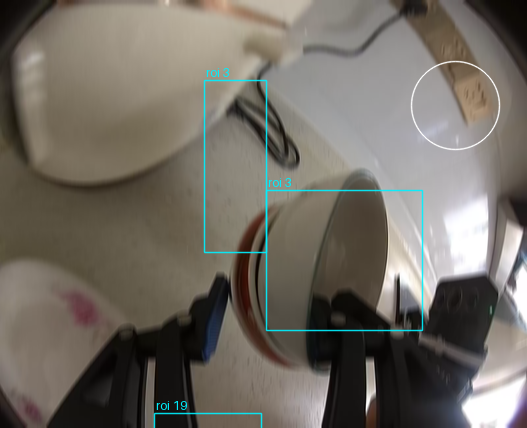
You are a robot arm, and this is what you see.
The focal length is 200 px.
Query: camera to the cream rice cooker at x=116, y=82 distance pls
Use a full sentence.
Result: From the lens, the cream rice cooker at x=116, y=82 is about 48 millimeters away.
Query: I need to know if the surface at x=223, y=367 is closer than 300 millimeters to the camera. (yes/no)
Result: yes
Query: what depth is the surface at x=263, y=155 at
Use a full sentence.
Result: The distance between the camera and the surface at x=263, y=155 comes out to 268 millimeters.
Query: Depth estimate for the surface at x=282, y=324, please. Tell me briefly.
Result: The surface at x=282, y=324 is at a depth of 75 millimeters.
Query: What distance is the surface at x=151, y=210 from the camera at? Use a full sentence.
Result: Measured from the camera, the surface at x=151, y=210 is 157 millimeters away.
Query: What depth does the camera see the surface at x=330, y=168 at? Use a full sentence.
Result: Measured from the camera, the surface at x=330, y=168 is 362 millimeters away.
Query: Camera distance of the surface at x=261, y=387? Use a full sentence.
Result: The surface at x=261, y=387 lies at roughly 158 millimeters from the camera.
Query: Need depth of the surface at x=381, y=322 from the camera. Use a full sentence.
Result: The estimated depth of the surface at x=381, y=322 from the camera is 75 millimeters.
